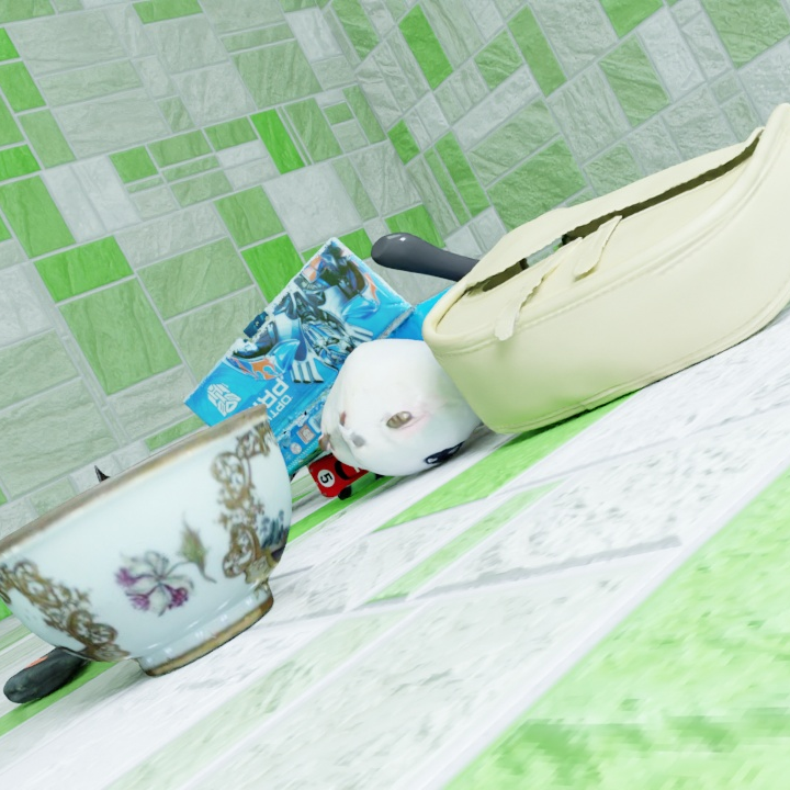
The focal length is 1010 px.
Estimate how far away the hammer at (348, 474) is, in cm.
97.5
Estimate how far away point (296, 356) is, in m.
0.810
